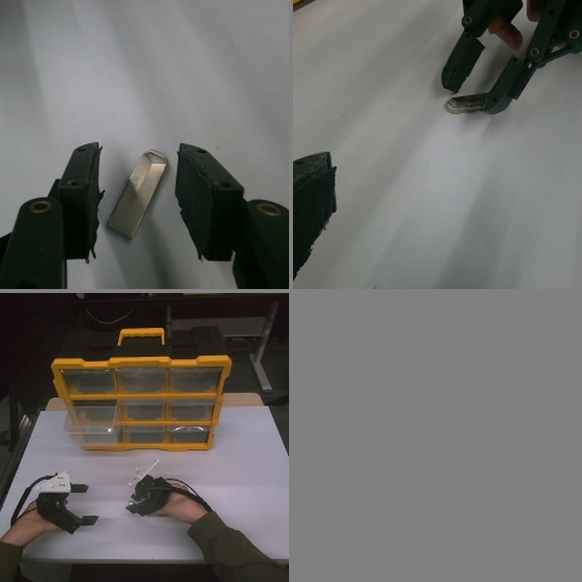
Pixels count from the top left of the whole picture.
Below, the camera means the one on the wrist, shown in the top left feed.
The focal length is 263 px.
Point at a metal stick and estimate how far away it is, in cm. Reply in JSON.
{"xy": [137, 192], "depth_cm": 11.2}
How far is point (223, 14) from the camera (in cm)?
15.0
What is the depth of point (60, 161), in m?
0.123
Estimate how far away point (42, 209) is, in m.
0.065
